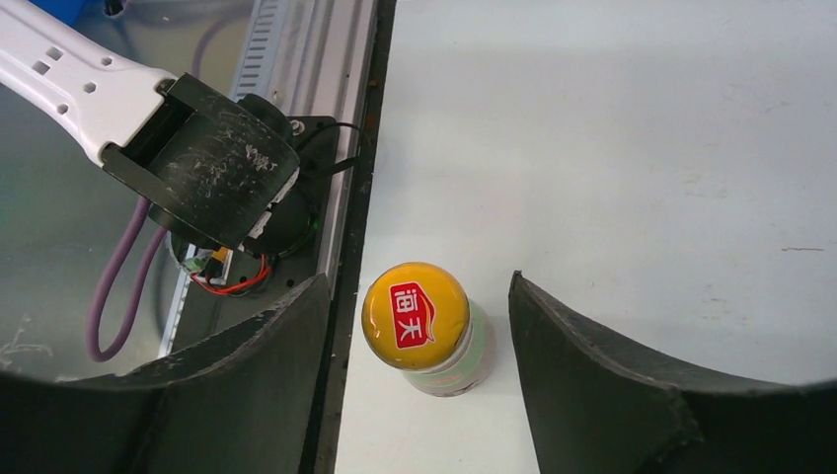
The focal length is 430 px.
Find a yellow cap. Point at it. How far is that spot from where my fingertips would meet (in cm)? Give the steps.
Where the fingertips would meet: pixel (417, 285), depth ≈ 14.9 cm
Yellow cap: pixel (414, 316), depth ≈ 12.6 cm
Forward = object depth - fingertip depth = 12.6 - 14.9 = -2.3 cm
Right of the fingertips ≈ -0.1 cm
Down from the fingertips ≈ 0.7 cm
Total distance = sqrt(forward^2 + right^2 + down^2) = sqrt((-2.3)^2 + (-0.1)^2 + 0.7^2) = 2.4 cm
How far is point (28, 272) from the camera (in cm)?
37.5
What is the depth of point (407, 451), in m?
0.289
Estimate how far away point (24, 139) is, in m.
0.429
